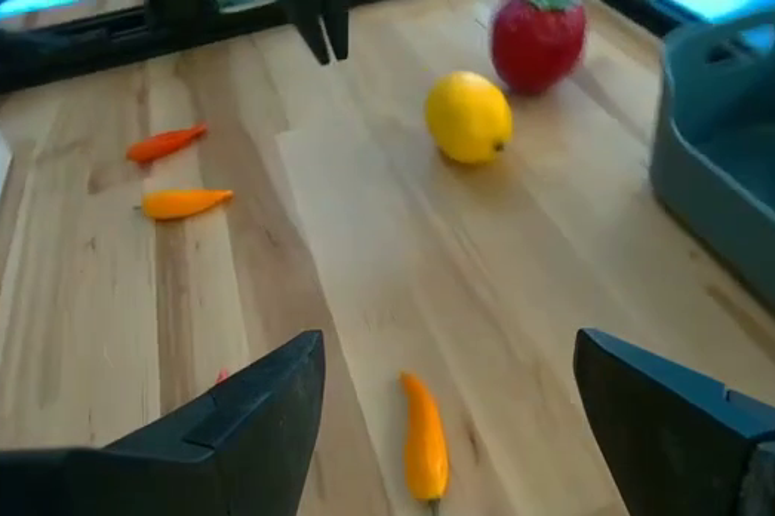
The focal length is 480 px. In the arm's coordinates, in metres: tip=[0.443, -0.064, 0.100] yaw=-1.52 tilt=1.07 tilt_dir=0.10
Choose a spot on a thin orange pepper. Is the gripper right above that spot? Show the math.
Thin orange pepper: at (426, 445)
Spot straight below the gripper: (463, 490)
Error right in the picture ≈ -0.014 m
Error up in the picture ≈ 0.015 m
Picture right, in the arm's axes = (cos(yaw), sin(yaw)) = (cos(-1.52), sin(-1.52)) = (0.051, -0.999)
Picture up, in the arm's axes = (-sin(yaw), cos(yaw)) = (0.999, 0.051)
Move = error right * picture right + error up * picture up = -0.014 * (0.051, -0.999) + 0.015 * (0.999, 0.051) = (0.014, 0.015) m
Target = tip + move = (0.443, -0.064) + (0.014, 0.015) = (0.457, -0.049) m
Distance to move = sqrt(0.014^2 + 0.015^2) = 0.021 m
Lined up (within 0.02 m)? 0.021 >= 0.02, so no
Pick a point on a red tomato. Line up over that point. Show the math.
Red tomato: at (538, 30)
Spot straight below the gripper: (463, 490)
Error right in the picture ≈ 0.067 m
Error up in the picture ≈ 0.260 m
Picture right, in the arm's axes = (cos(yaw), sin(yaw)) = (cos(-1.52), sin(-1.52)) = (0.051, -0.999)
Picture up, in the arm's axes = (-sin(yaw), cos(yaw)) = (0.999, 0.051)
Move = error right * picture right + error up * picture up = 0.067 * (0.051, -0.999) + 0.260 * (0.999, 0.051) = (0.263, -0.054) m
Target = tip + move = (0.443, -0.064) + (0.263, -0.054) = (0.706, -0.118) m
Distance to move = sqrt(0.263^2 + (-0.054)^2) = 0.268 m
Lined up before moving (within 0.02 m)? 0.268 >= 0.02, so no
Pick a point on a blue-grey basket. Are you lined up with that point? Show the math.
Blue-grey basket: at (746, 86)
Spot straight below the gripper: (463, 490)
Error right in the picture ≈ 0.180 m
Error up in the picture ≈ 0.205 m
Picture right, in the arm's axes = (cos(yaw), sin(yaw)) = (cos(-1.52), sin(-1.52)) = (0.051, -0.999)
Picture up, in the arm's axes = (-sin(yaw), cos(yaw)) = (0.999, 0.051)
Move = error right * picture right + error up * picture up = 0.180 * (0.051, -0.999) + 0.205 * (0.999, 0.051) = (0.214, -0.169) m
Target = tip + move = (0.443, -0.064) + (0.214, -0.169) = (0.657, -0.233) m
Distance to move = sqrt(0.214^2 + (-0.169)^2) = 0.273 m
Lined up (within 0.02 m)? 0.273 >= 0.02, so no
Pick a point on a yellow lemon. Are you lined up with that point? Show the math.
Yellow lemon: at (469, 117)
Spot straight below the gripper: (463, 490)
Error right in the picture ≈ 0.017 m
Error up in the picture ≈ 0.194 m
Picture right, in the arm's axes = (cos(yaw), sin(yaw)) = (cos(-1.52), sin(-1.52)) = (0.051, -0.999)
Picture up, in the arm's axes = (-sin(yaw), cos(yaw)) = (0.999, 0.051)
Move = error right * picture right + error up * picture up = 0.017 * (0.051, -0.999) + 0.194 * (0.999, 0.051) = (0.195, -0.007) m
Target = tip + move = (0.443, -0.064) + (0.195, -0.007) = (0.638, -0.071) m
Distance to move = sqrt(0.195^2 + (-0.007)^2) = 0.195 m
Lined up (within 0.02 m)? 0.195 >= 0.02, so no
